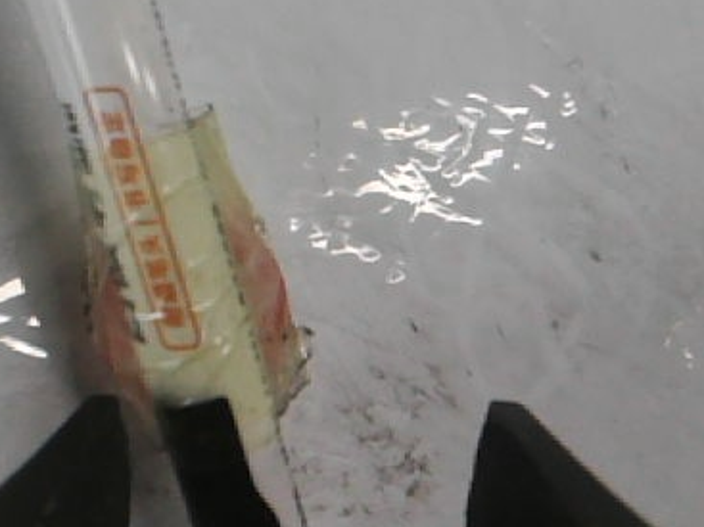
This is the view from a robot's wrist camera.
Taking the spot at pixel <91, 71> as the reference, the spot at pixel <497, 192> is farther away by seventy-four millimetres.
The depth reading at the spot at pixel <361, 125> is one hundred sixty-six millimetres.
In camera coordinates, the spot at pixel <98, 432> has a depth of one hundred millimetres.
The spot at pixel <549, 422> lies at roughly one hundred eighty-eight millimetres from the camera.
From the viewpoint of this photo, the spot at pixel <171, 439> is one hundred twenty-three millimetres away.
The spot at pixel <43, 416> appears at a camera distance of one hundred thirty-four millimetres.
